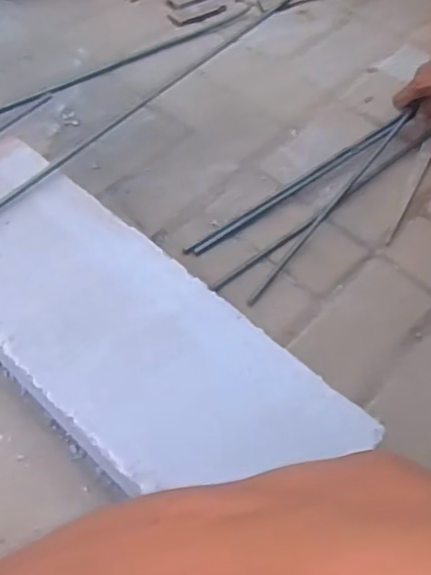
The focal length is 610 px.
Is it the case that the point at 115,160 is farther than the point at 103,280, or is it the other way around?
the point at 115,160

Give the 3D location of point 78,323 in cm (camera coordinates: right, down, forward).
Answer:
(-13.8, 3.6, 62.0)

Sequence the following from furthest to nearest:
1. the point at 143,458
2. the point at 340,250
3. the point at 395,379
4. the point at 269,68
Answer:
the point at 269,68
the point at 340,250
the point at 395,379
the point at 143,458

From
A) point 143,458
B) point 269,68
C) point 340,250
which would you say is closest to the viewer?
point 143,458

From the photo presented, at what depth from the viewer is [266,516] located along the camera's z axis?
21.7cm

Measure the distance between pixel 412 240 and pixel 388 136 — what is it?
15.7 centimetres

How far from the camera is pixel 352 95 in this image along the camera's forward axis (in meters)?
0.91

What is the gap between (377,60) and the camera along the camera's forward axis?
94.8 cm

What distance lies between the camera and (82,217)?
686 millimetres

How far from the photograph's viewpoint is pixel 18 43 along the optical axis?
93.4 centimetres

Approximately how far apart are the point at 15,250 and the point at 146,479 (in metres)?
0.29

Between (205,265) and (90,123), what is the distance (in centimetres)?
28.4

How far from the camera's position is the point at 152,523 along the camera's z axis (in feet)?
0.77

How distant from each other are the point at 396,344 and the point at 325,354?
0.09 metres

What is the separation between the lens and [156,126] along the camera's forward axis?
85.9 cm

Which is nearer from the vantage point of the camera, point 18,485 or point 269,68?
point 18,485

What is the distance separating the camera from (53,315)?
2.045ft

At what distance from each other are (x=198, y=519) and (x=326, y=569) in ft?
0.18

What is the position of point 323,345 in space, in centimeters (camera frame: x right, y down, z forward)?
(12.1, 6.5, 69.1)

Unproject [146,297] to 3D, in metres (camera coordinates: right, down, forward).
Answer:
(-0.072, 0.010, 0.637)

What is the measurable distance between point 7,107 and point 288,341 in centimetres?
52.4

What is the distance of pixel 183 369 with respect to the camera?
594 mm

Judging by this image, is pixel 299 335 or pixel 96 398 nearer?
pixel 96 398
